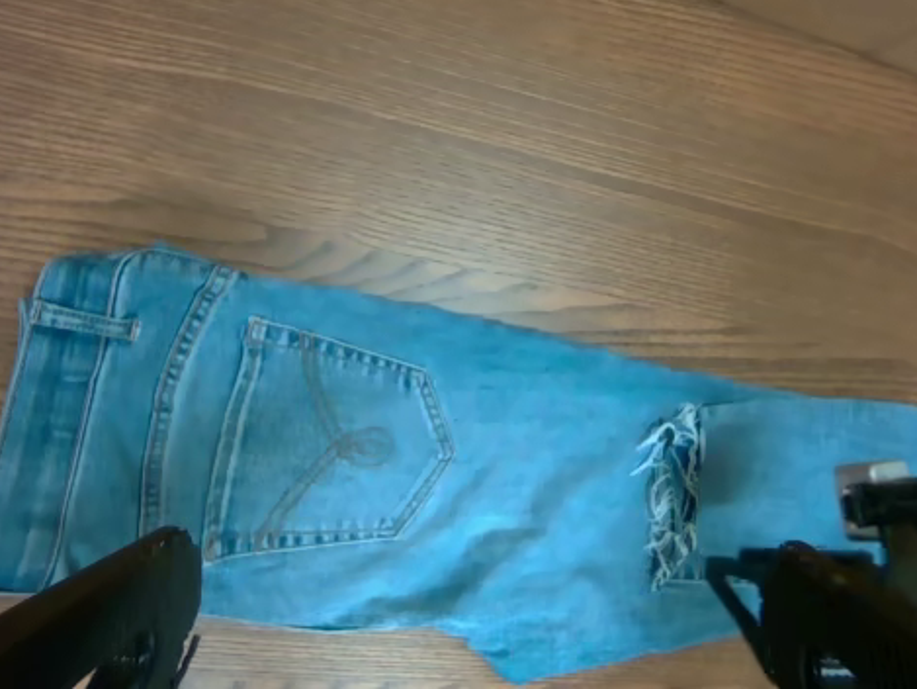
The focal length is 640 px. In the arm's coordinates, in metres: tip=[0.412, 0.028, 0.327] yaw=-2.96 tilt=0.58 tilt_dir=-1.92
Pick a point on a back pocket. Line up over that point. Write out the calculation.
Back pocket: at (337, 447)
Spot straight below the gripper: (323, 406)
Offset right in the image ≈ 0.008 m
Offset up in the image ≈ -0.027 m
Image right, in the arm's axes = (cos(yaw), sin(yaw)) = (cos(-2.96), sin(-2.96)) = (-0.984, -0.181)
Image up, in the arm's axes = (-sin(yaw), cos(yaw)) = (0.181, -0.984)
Move = offset right × image right + offset up × image up = 0.008 × (-0.984, -0.181) + (-0.027) × (0.181, -0.984) = (-0.013, 0.025) m
New position = tip + move = (0.412, 0.028) + (-0.013, 0.025) = (0.399, 0.053) m
Distance to move = √((-0.013)² + 0.025²) = 0.028 m
Lined up before the move (within 0.02 m)? 0.028 ≥ 0.02, so no
